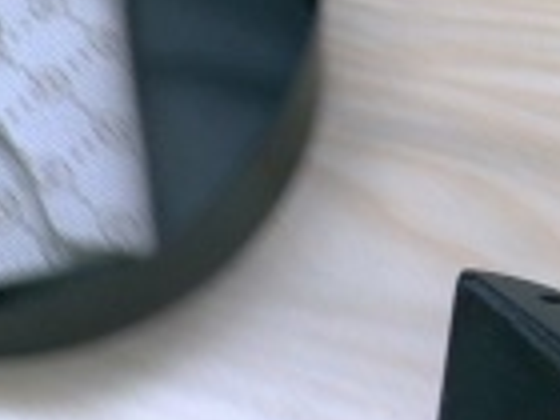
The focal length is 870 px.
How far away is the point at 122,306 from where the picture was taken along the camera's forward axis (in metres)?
0.18

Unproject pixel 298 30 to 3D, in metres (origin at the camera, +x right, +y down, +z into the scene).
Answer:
(0.003, -0.043, 0.221)

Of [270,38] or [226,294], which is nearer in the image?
[226,294]

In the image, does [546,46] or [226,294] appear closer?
[226,294]

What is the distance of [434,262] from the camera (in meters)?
0.19

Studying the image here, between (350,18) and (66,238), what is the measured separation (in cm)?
9.5

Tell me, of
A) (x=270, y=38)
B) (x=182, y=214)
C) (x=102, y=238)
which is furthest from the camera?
(x=270, y=38)

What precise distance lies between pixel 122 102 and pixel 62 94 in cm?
1.3

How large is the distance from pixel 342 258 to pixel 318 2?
0.178ft

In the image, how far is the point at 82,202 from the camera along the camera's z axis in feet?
0.58

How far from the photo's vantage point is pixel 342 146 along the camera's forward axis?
209 millimetres

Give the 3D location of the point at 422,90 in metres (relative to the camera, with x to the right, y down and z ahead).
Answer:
(0.031, -0.027, 0.215)

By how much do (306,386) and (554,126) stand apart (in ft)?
0.26

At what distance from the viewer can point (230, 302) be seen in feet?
0.63

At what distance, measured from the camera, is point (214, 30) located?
22.4 centimetres

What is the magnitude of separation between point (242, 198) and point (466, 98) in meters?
0.06

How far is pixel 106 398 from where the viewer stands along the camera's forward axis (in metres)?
0.18

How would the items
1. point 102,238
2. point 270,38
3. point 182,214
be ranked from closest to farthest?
point 102,238 → point 182,214 → point 270,38

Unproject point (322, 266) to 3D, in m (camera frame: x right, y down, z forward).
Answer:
(0.008, 0.012, 0.194)

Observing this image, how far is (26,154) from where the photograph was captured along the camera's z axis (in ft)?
0.60

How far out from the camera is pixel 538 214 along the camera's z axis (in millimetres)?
198
